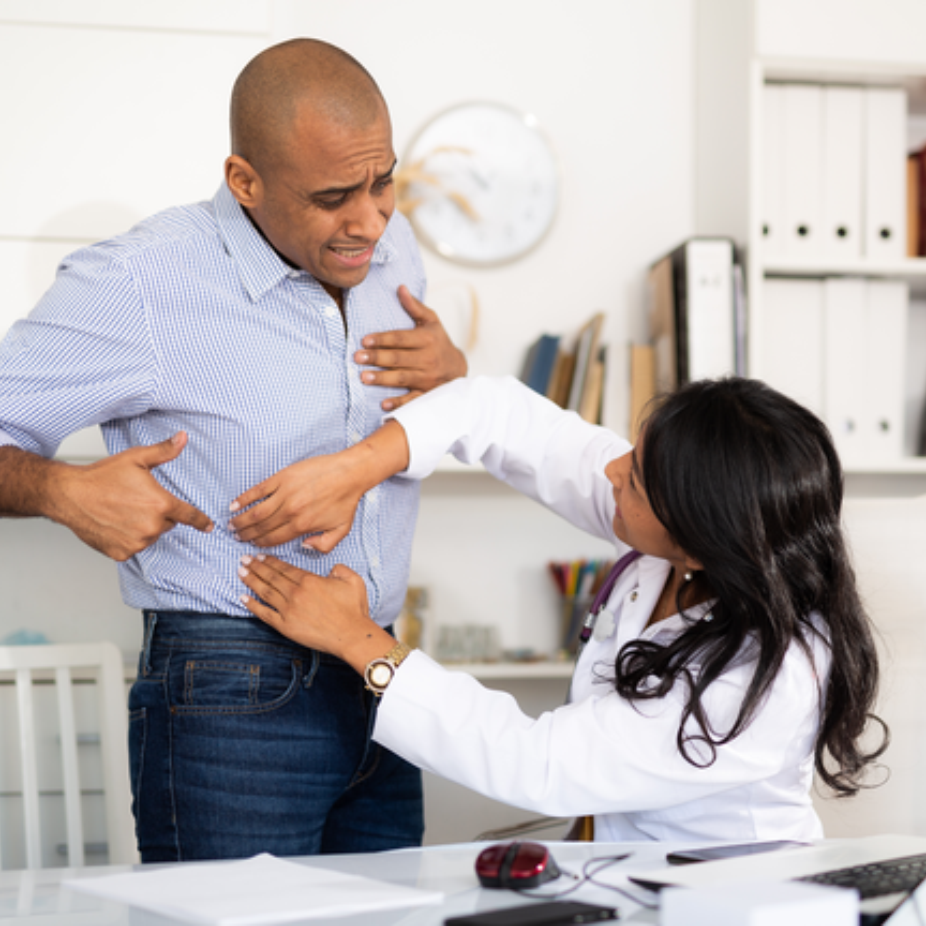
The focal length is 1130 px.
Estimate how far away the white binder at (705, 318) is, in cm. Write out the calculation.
Opposite edges: (708, 237), (709, 378)
Actual span ~ 29.5 cm
Span in pixels = sqrt((709 - 708)**2 + (378 - 237)**2) = 141 px
Depth = focal length * actual span / span in pixels = 1130 * 29.5 / 141 = 236.4 cm
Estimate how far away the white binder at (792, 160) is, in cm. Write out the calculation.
Opposite edges: (791, 84), (798, 256)
Actual span ~ 37.3 cm
Span in pixels = sqrt((798 - 791)**2 + (256 - 84)**2) = 172 px
Depth = focal length * actual span / span in pixels = 1130 * 37.3 / 172 = 245.1 cm
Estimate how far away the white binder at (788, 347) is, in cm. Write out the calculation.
Opposite edges: (816, 278), (817, 415)
Actual span ~ 29.6 cm
Span in pixels = sqrt((817 - 816)**2 + (415 - 278)**2) = 137 px
Depth = focal length * actual span / span in pixels = 1130 * 29.6 / 137 = 244.1 cm
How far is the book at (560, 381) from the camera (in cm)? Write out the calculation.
Opposite edges: (569, 351), (558, 406)
Actual span ~ 12.4 cm
Span in pixels = sqrt((569 - 558)**2 + (406 - 351)**2) = 56 px
Depth = focal length * actual span / span in pixels = 1130 * 12.4 / 56 = 250.2 cm
